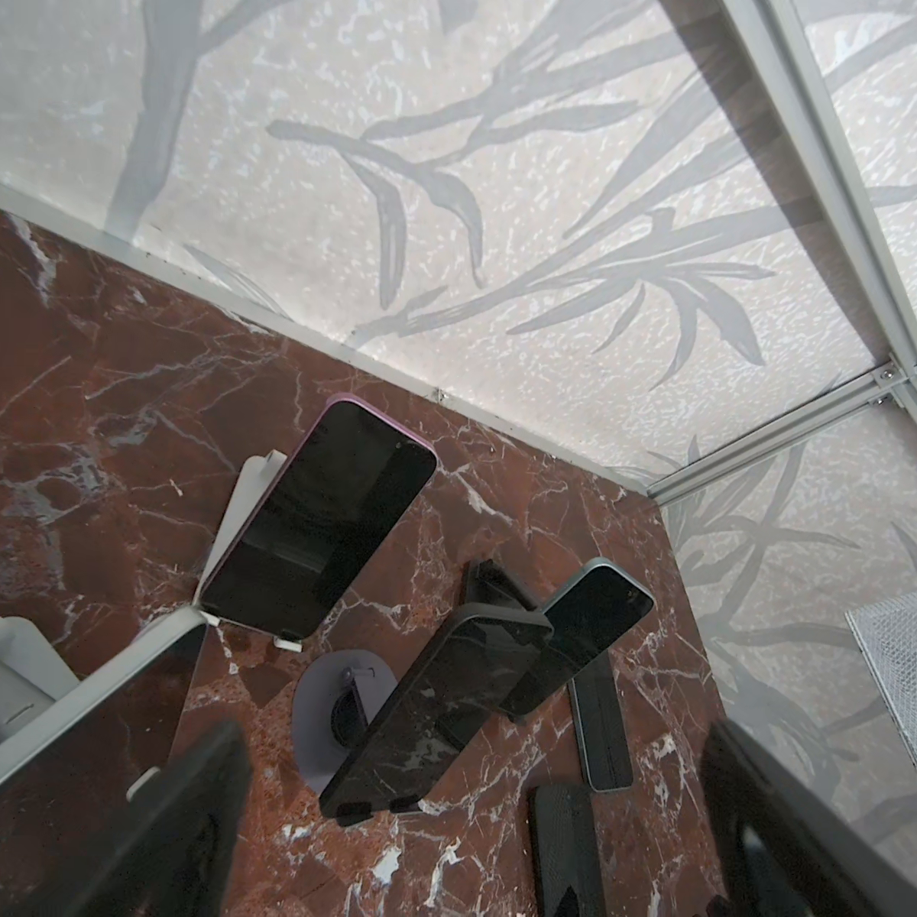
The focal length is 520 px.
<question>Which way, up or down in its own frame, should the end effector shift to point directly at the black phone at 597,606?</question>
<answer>Down.</answer>
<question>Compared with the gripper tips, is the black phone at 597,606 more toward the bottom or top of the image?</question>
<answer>Top.</answer>
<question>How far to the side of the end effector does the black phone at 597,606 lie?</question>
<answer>9 cm to the right.</answer>
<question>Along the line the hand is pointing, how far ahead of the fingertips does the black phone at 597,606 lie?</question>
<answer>22 cm.</answer>
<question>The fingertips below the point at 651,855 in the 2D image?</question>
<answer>No.</answer>
